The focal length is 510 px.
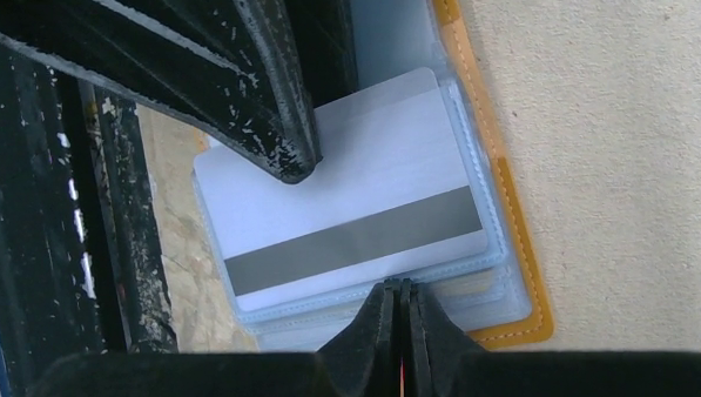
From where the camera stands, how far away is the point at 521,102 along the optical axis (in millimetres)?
147

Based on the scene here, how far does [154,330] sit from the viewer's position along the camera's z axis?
8.79 inches

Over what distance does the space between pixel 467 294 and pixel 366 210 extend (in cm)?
3.8

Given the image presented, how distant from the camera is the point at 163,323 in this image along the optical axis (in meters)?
0.220

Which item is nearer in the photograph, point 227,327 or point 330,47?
point 330,47

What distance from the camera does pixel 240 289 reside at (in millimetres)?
169

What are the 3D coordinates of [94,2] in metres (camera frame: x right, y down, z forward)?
(-0.057, -0.044, 0.118)

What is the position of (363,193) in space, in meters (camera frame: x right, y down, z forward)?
(0.004, -0.002, 0.149)

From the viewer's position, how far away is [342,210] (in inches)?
6.00

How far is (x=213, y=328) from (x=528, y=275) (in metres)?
0.124

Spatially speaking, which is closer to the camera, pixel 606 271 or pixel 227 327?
pixel 606 271

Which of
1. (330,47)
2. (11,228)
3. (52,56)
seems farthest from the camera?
(11,228)

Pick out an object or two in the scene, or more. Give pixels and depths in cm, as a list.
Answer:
- holder (513, 297): 14.9 cm
- pale silvery credit card (372, 186): 14.8 cm

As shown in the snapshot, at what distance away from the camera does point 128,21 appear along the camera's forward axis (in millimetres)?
120

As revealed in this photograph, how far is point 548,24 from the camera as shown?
0.140 metres

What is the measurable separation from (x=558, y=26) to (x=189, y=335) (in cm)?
17.8

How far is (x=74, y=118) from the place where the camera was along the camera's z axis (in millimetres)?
218

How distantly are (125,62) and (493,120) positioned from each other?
3.95 inches
